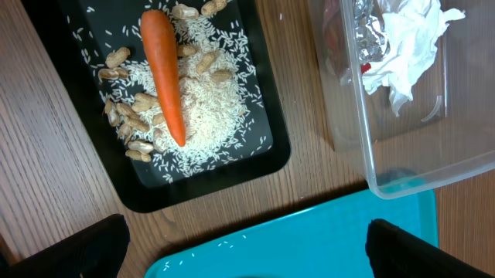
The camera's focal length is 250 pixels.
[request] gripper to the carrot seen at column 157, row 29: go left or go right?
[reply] Left
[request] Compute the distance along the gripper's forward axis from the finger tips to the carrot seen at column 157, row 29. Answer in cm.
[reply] 17.9 cm
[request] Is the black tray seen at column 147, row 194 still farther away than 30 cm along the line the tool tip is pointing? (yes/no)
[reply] No
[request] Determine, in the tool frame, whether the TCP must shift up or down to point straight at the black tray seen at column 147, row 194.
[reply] Down
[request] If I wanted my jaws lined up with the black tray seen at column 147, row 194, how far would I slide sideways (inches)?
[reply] 4.6 in left
